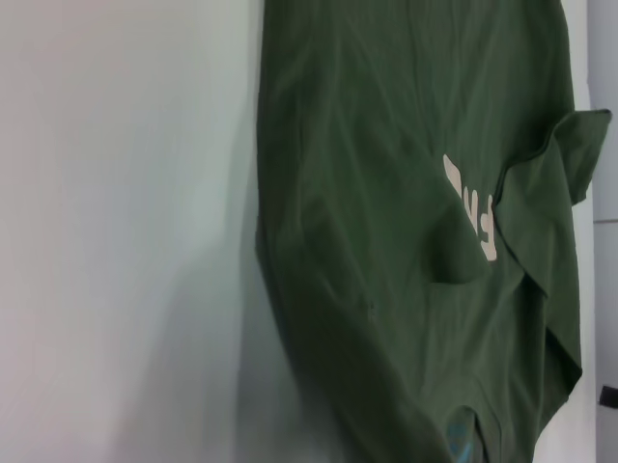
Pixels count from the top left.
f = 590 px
The point at (181, 168) and the point at (284, 399) differ in depth, and the closer of them is the point at (181, 168).
The point at (225, 246) sits 182 mm from the camera.
Measured point to point, the point at (284, 399) and the point at (181, 168) are 89 mm apart.
In the real scene, the point at (441, 394) and the point at (237, 412) are separated by 165 mm, point to point.
Of the point at (425, 222) and the point at (237, 412), the one sitting further away is the point at (425, 222).
Checking the point at (441, 394) against the point at (589, 201), the one with less depth is the point at (441, 394).
